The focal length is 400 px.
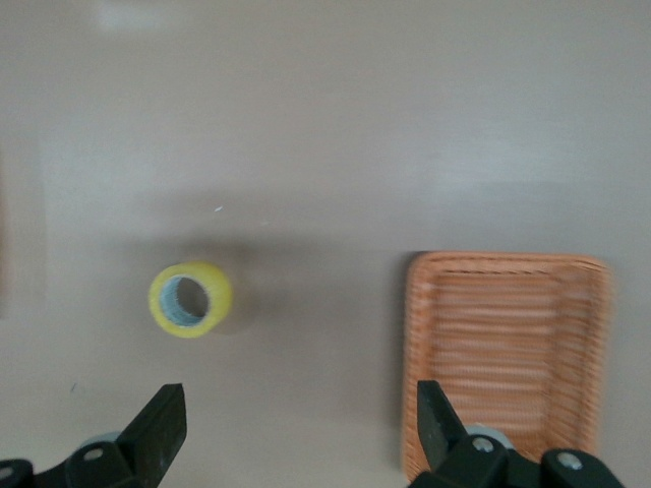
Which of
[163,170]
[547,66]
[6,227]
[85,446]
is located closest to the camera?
[85,446]

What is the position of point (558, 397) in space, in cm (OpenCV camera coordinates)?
(32.2, 21.1, 54.4)

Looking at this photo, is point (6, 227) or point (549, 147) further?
point (6, 227)

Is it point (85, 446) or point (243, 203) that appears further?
point (243, 203)

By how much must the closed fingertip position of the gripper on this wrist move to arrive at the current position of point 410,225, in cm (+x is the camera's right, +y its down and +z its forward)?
(12.8, -8.9, 39.6)

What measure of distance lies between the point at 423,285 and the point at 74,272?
1.794 feet

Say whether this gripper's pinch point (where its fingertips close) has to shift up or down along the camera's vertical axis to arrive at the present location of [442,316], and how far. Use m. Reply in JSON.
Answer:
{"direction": "down", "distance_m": 0.042}

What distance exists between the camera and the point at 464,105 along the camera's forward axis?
1.753ft

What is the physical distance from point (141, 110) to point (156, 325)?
0.333 meters

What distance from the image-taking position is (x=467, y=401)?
0.572m

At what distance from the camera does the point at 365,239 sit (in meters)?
0.569

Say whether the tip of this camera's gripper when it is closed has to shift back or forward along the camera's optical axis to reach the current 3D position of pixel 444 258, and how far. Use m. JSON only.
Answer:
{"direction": "forward", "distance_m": 0.363}

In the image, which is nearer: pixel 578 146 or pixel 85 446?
pixel 85 446

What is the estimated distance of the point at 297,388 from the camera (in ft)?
1.980

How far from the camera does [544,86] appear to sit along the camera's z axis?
0.519 m

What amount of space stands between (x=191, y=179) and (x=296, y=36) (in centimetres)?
25.6

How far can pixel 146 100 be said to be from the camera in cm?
58.5

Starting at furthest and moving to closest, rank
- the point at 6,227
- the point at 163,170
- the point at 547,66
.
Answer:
the point at 6,227 > the point at 163,170 > the point at 547,66

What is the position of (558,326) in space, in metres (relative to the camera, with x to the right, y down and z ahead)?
(0.320, 0.113, 0.542)

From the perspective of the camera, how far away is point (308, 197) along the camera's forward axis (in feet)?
1.881

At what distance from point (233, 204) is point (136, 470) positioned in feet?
1.646

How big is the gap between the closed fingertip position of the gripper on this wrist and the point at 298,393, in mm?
473

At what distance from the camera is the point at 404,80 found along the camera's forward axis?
540mm

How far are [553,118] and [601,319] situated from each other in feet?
0.880

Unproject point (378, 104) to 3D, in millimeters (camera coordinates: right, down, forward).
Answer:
(71, -197, 547)

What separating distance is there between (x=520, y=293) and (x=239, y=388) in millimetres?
443

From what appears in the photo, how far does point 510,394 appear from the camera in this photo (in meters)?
0.564
